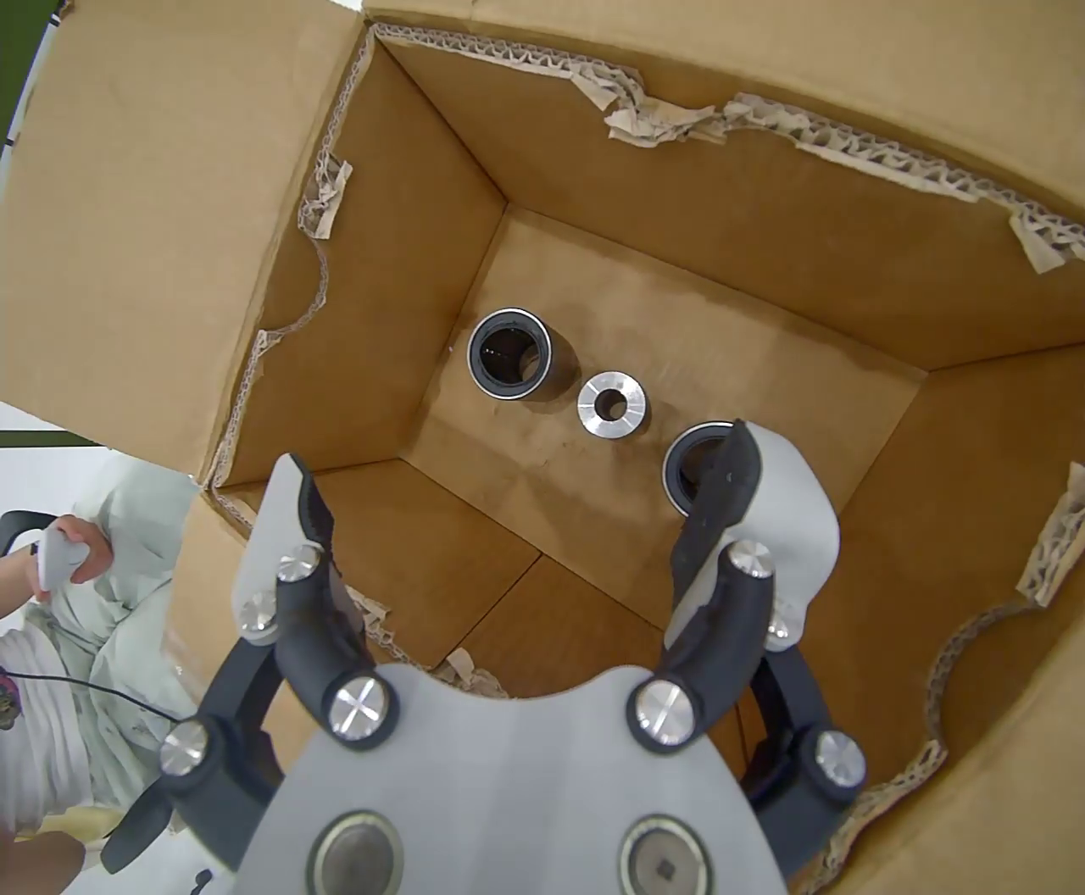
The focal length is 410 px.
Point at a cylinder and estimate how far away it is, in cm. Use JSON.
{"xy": [518, 358], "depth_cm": 27.8}
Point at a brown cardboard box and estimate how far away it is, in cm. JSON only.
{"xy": [849, 293], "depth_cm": 17.7}
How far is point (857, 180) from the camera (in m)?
0.109
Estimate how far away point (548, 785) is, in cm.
4.9
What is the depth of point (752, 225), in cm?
16.5
